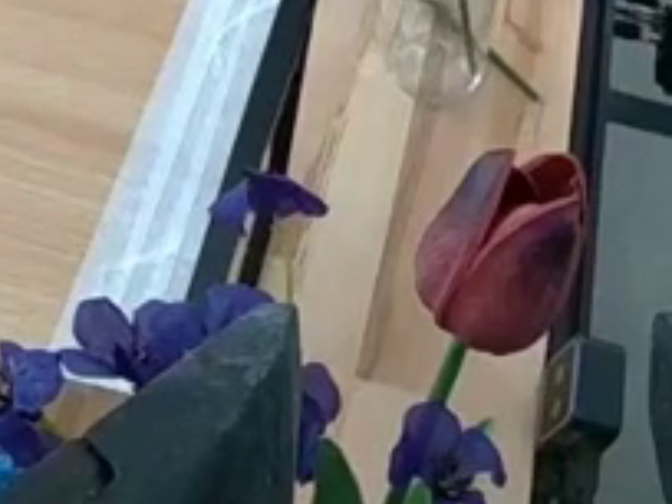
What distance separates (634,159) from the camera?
1.75 meters

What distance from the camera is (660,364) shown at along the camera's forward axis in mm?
105

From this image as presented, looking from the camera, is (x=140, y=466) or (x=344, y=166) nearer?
(x=140, y=466)

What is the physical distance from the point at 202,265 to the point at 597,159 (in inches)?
12.85

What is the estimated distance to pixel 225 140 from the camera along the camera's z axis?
0.42 metres

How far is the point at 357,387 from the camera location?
53.4 centimetres

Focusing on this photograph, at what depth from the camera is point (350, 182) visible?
60.2 cm

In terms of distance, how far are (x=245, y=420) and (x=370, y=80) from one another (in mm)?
571

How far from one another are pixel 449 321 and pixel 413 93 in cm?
41.5

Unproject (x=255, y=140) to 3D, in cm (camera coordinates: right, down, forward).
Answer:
(-3.1, -4.4, 42.0)

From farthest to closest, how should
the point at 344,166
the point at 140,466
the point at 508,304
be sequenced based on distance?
the point at 344,166
the point at 508,304
the point at 140,466

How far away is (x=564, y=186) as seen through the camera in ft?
0.75

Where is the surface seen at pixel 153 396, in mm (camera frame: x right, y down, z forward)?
(-14, 11, 82)

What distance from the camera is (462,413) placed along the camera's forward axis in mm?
531

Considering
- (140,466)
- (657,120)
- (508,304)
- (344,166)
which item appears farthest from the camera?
(657,120)

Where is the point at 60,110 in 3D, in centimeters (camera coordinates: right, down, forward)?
(-10.6, -5.6, 41.9)

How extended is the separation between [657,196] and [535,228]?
1.57m

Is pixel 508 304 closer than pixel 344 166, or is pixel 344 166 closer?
pixel 508 304

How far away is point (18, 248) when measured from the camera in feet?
1.27

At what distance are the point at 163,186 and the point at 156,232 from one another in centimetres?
2.0

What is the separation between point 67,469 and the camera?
0.07 meters

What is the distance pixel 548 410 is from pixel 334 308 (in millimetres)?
122
